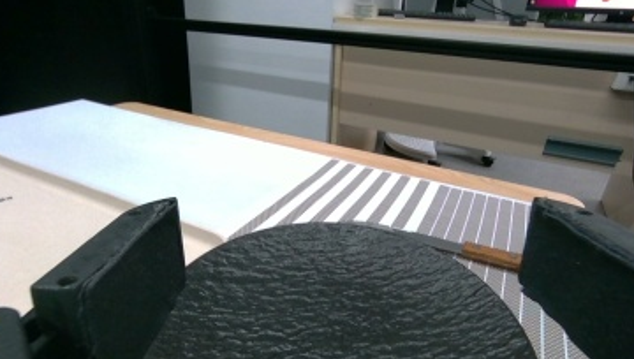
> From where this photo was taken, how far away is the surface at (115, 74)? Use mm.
about 1248mm
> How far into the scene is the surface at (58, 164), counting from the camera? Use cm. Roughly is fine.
about 44cm
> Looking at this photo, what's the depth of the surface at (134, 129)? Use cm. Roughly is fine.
about 56cm
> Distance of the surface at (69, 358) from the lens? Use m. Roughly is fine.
about 0.06m
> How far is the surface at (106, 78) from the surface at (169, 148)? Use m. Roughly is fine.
about 0.92m
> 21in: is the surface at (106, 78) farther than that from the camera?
yes
